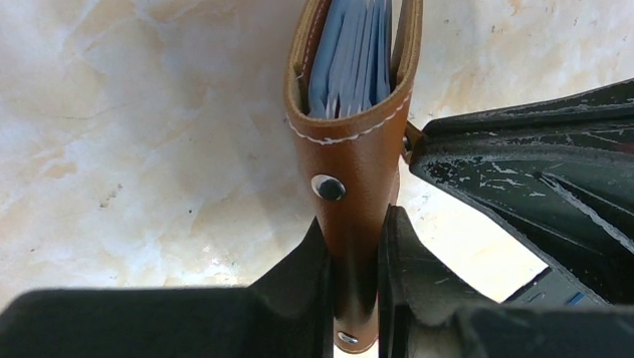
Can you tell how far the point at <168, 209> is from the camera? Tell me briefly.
0.149 meters.
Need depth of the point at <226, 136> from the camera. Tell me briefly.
I'd estimate 0.147 meters.
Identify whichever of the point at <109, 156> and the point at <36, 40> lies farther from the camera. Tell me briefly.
My answer is the point at <109, 156>.
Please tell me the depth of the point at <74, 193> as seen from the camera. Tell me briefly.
Roughly 0.133 meters.
